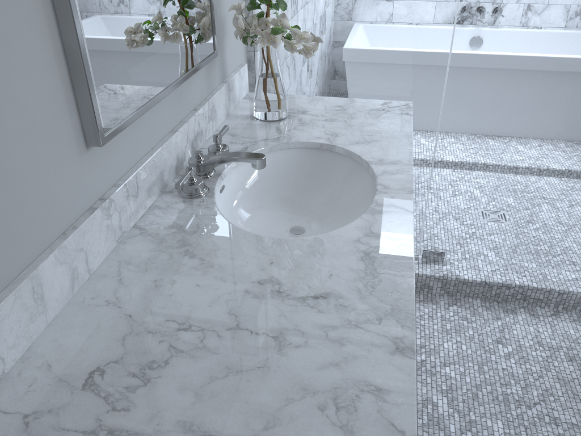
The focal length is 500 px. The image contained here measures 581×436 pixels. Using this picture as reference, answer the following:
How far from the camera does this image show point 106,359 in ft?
2.62

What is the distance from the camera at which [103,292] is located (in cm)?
94

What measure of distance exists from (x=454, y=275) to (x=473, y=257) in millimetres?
1653

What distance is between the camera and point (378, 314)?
2.89 feet

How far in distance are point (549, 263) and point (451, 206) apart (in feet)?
2.70

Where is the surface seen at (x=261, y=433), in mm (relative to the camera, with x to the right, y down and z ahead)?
(-39, 293, 685)

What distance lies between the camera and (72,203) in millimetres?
932

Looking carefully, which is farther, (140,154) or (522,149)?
(522,149)

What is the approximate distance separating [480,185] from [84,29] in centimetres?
383

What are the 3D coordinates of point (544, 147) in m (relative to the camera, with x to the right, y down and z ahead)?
(2.25, -0.62, 4.44)

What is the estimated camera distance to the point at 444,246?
383cm

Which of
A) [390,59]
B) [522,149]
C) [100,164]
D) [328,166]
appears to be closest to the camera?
[100,164]

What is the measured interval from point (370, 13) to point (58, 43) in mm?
5300

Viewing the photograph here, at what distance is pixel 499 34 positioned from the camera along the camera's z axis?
16.7 ft

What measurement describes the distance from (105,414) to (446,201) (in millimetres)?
3744

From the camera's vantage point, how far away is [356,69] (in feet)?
16.6

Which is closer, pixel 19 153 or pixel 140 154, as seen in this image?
pixel 19 153

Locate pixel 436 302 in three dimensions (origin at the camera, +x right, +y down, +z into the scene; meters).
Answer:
(0.64, 0.37, 2.21)

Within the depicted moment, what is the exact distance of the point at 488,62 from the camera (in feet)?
14.8

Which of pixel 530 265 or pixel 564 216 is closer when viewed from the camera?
pixel 530 265

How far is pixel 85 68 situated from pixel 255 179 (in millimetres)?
682

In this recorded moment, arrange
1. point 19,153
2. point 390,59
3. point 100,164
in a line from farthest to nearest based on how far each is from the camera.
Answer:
point 390,59
point 100,164
point 19,153

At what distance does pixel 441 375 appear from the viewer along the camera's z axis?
187cm
